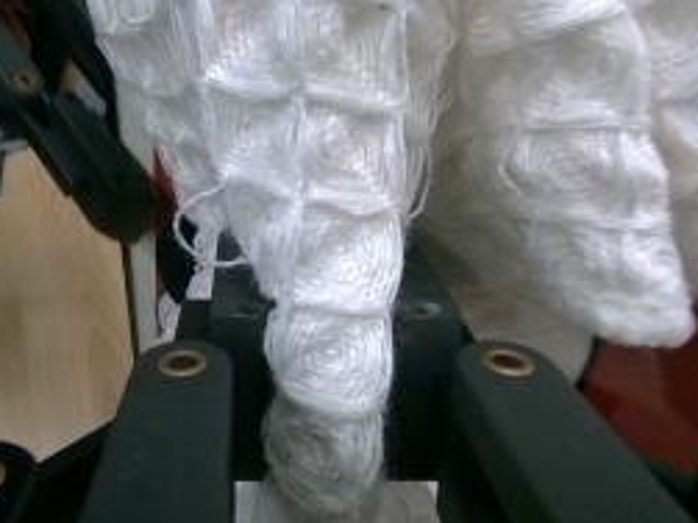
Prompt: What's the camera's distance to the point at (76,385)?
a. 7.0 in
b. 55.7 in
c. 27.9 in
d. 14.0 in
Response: d

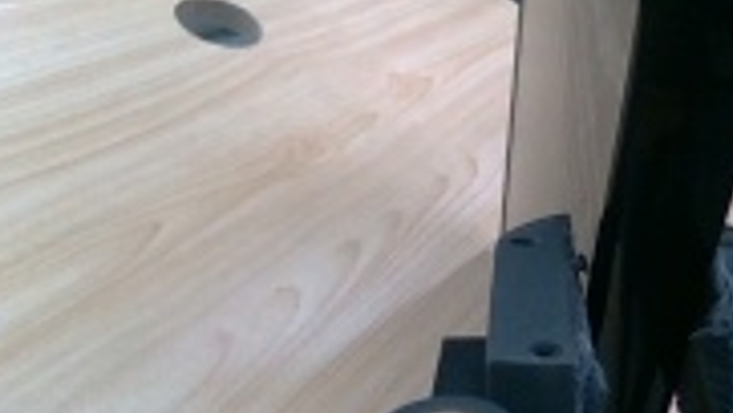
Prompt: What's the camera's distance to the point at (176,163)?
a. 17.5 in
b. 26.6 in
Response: a

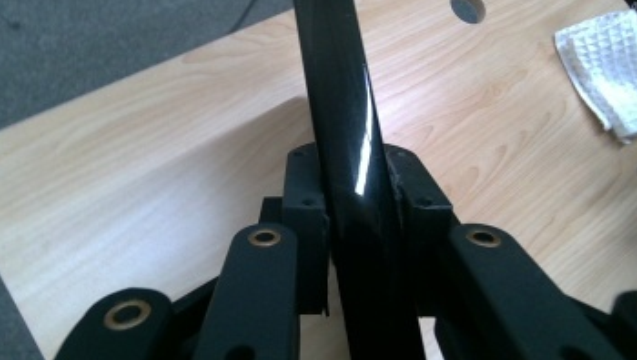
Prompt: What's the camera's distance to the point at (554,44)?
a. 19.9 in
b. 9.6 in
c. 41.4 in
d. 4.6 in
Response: a

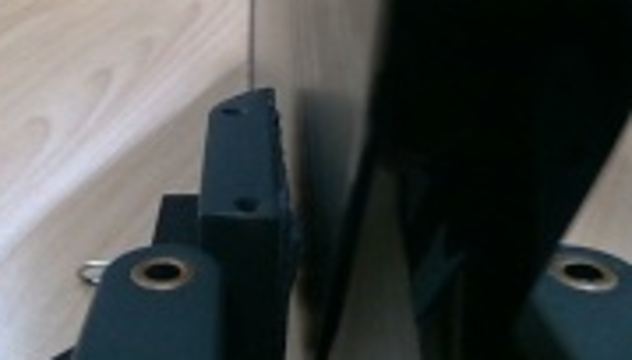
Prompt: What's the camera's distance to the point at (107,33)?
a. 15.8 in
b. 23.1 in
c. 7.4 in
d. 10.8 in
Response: a

